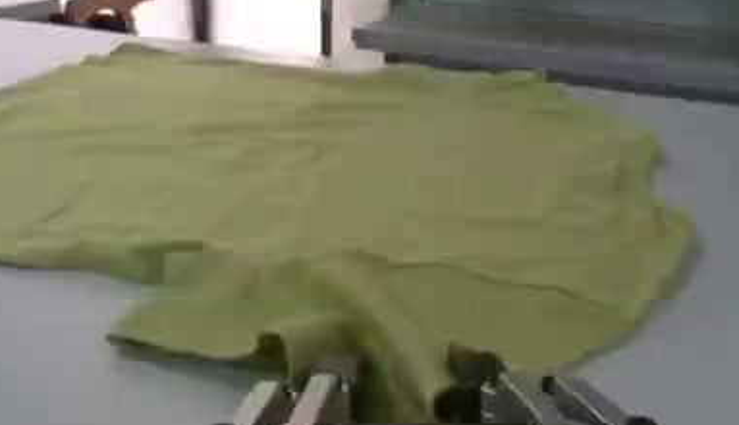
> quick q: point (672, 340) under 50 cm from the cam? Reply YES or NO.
YES
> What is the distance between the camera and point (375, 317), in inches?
about 8.6 in
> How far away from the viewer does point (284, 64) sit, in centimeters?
about 65.0 cm
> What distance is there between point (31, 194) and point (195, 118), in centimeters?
about 14.5 cm
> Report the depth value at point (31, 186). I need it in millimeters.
about 364 mm
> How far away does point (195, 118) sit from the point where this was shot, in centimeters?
about 47.6 cm
